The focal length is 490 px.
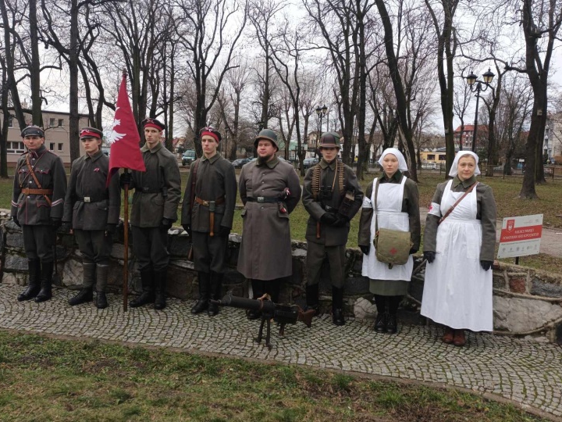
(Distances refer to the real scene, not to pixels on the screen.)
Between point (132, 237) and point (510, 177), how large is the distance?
36164mm

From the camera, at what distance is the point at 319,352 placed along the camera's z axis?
412cm

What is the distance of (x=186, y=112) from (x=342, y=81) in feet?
64.3

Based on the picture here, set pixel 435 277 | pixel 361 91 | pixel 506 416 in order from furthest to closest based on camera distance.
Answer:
1. pixel 361 91
2. pixel 435 277
3. pixel 506 416

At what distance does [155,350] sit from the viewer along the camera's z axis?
3999 millimetres

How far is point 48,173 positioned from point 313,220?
9.75ft

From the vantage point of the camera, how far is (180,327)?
181 inches

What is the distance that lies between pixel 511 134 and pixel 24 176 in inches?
1969

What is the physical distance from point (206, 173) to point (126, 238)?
1.09 meters

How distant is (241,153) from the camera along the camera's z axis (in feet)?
242

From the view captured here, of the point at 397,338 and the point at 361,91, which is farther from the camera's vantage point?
the point at 361,91

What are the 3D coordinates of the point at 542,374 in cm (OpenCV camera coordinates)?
(204, 127, 386)

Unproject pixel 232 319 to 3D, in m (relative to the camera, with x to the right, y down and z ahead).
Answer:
(-0.50, 1.10, 4.93)

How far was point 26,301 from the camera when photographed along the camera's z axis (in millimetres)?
5249

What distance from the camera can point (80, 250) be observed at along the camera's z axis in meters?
5.27

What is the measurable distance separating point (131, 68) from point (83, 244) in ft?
64.3

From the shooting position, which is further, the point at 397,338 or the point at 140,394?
the point at 397,338

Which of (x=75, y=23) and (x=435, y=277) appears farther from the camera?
(x=75, y=23)

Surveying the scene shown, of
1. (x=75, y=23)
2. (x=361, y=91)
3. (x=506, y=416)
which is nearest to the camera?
(x=506, y=416)

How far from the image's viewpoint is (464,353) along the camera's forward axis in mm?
4263

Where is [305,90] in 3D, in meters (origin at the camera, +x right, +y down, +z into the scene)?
(2.03, -10.02, 40.58)

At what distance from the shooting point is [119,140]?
194 inches

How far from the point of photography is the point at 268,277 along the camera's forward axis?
4.64 metres
